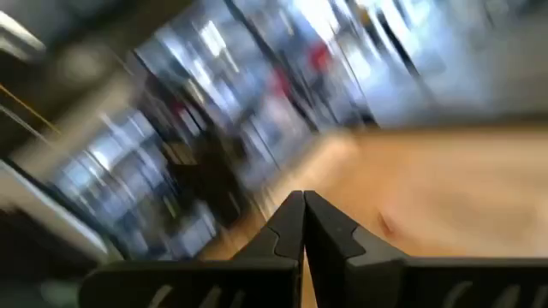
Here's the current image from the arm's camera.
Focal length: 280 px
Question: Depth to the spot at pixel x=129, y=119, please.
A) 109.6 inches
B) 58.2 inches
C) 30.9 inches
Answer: A) 109.6 inches

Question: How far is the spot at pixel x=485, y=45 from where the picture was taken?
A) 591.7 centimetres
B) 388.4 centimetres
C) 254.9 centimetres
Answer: C) 254.9 centimetres

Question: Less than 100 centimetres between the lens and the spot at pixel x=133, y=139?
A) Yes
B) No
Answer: B) No

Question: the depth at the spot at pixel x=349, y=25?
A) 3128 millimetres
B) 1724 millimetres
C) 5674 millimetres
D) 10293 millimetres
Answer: A) 3128 millimetres

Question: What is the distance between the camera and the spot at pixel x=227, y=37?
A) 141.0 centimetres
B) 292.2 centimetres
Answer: B) 292.2 centimetres

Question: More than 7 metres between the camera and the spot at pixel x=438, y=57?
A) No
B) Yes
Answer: A) No

